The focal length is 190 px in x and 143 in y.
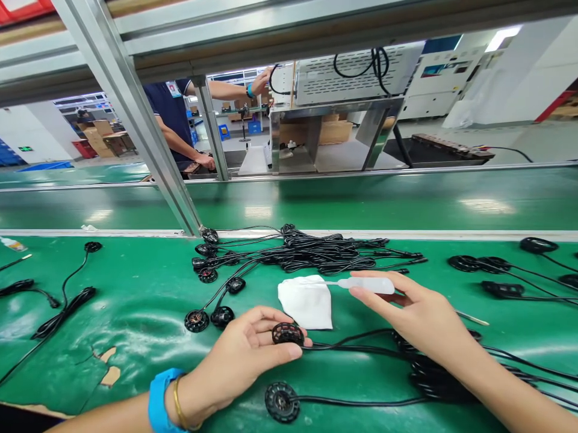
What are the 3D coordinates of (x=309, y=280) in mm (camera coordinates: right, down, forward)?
(33, 156, 373)

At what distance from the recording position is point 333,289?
37.4cm

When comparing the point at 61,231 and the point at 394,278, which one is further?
the point at 61,231

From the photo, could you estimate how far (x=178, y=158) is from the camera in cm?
109.4

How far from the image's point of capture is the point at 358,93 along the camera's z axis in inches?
26.90

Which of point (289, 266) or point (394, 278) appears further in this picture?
point (289, 266)

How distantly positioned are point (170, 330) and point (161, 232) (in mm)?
334

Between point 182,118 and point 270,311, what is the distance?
51.08 inches

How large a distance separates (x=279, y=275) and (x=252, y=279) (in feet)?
0.186

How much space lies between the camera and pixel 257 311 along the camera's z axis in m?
0.256

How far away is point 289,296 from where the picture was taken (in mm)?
344

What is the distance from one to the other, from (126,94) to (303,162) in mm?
858

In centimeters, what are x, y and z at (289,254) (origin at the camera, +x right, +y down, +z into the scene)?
(-0.3, 10.3, 40.6)

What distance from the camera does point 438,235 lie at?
1.797 ft

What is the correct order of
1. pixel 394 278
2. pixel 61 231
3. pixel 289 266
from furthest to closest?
pixel 61 231, pixel 289 266, pixel 394 278

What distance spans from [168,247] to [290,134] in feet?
3.760

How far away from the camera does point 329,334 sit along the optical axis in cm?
31.3

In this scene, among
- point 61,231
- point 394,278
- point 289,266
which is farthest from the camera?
point 61,231

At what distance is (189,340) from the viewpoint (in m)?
0.264

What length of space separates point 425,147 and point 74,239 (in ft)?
5.652

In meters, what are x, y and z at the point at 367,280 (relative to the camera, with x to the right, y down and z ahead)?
(0.097, 0.112, 0.288)

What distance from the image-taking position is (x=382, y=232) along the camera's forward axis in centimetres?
53.2
